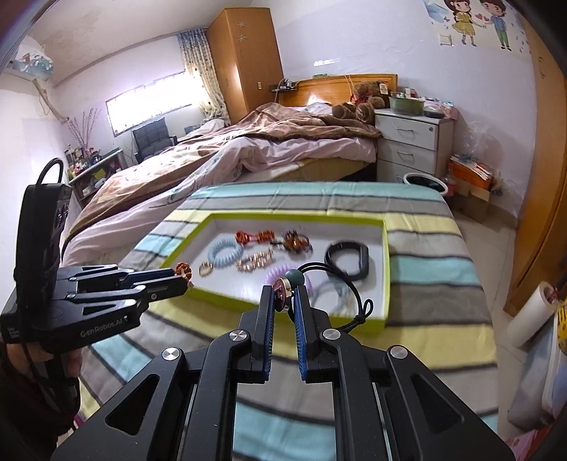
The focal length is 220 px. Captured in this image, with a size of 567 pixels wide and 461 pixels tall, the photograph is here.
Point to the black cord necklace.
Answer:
(355, 291)

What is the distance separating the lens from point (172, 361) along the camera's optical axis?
6.1 centimetres

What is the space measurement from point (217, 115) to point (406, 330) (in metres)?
3.017

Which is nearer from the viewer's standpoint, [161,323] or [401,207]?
[161,323]

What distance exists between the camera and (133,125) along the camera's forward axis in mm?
2060

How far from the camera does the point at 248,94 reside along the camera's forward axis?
201.3 centimetres

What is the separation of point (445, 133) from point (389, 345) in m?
1.271

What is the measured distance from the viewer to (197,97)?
2.338 metres

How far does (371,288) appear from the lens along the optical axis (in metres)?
0.223

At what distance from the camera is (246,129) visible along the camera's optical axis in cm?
175.1

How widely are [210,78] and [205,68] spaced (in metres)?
0.161

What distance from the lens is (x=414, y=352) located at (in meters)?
0.154

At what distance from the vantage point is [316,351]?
2.87 inches

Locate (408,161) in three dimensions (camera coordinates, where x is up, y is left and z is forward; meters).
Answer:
(0.427, -0.704, 1.017)

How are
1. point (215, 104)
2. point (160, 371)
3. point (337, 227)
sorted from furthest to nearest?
point (215, 104) > point (337, 227) > point (160, 371)

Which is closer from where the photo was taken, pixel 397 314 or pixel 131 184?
pixel 397 314

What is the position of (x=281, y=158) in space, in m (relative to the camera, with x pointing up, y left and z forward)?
(0.359, 0.003, 0.938)

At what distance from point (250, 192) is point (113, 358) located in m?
0.413
